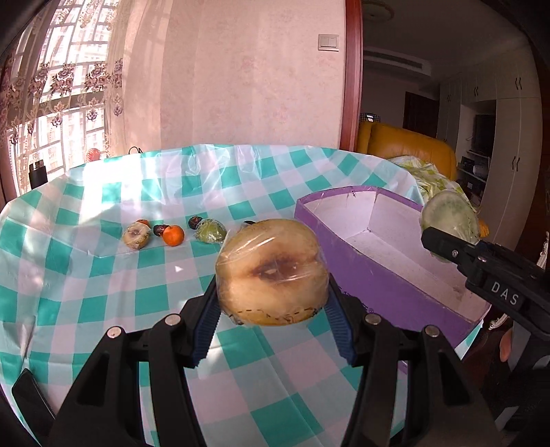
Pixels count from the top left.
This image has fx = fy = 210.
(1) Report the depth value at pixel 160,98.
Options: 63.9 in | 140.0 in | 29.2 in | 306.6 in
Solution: 29.2 in
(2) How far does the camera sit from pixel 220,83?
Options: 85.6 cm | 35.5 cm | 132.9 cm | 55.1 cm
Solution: 85.6 cm
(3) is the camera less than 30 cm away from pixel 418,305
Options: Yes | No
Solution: Yes
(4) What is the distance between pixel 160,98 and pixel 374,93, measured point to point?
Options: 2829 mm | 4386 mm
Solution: 4386 mm
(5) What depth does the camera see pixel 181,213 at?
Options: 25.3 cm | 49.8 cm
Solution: 49.8 cm
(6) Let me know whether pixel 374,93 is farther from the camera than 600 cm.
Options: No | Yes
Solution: No
